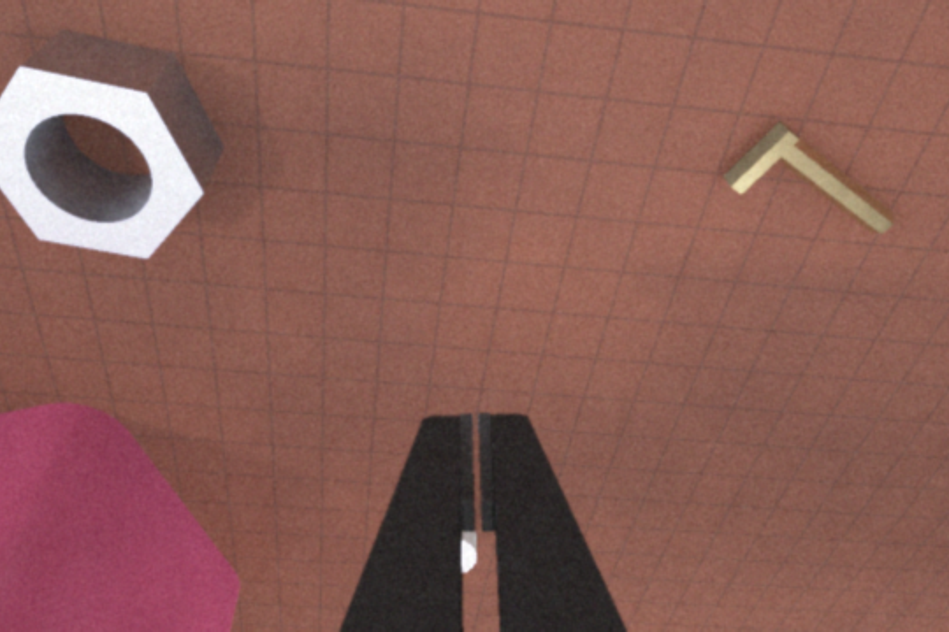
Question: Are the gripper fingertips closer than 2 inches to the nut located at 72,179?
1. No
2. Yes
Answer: 1

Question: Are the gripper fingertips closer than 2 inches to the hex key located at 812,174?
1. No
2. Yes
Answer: 1

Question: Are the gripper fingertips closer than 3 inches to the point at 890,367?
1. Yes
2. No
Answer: 2

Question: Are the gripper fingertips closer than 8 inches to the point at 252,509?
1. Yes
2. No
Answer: 1

